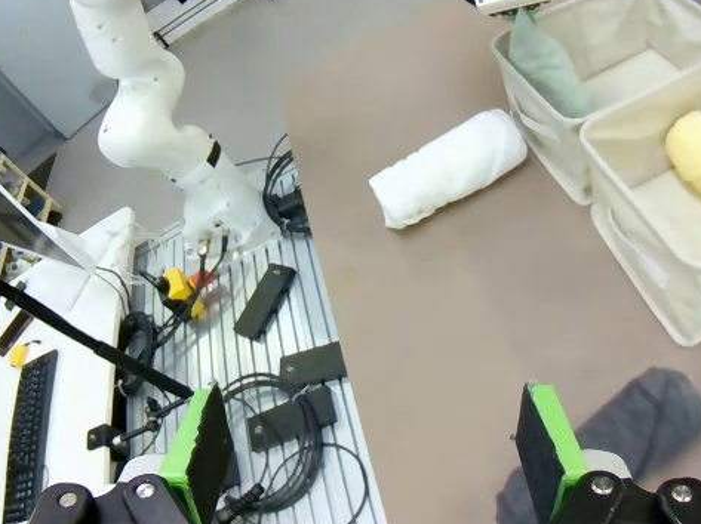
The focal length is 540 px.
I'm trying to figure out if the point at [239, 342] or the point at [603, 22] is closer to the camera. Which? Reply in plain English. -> Of the point at [239, 342] and the point at [603, 22], the lower depth value goes to the point at [603, 22].
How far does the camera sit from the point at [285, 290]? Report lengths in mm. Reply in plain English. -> By my estimate, the point at [285, 290] is 979 millimeters from the camera.
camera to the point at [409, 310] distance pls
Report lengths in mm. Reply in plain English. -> The distance between the lens and the point at [409, 310] is 663 millimeters.
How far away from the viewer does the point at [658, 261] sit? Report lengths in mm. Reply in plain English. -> The camera sees the point at [658, 261] at a depth of 444 millimeters.
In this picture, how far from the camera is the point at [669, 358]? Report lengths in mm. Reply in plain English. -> Along the camera's viewing axis, the point at [669, 358] is 483 millimeters out.
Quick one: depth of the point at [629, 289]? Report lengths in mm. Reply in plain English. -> Along the camera's viewing axis, the point at [629, 289] is 544 millimeters out.
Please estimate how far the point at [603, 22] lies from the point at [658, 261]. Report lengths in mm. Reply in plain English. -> The 3D distance between the point at [603, 22] and the point at [658, 261] comes to 416 millimeters.
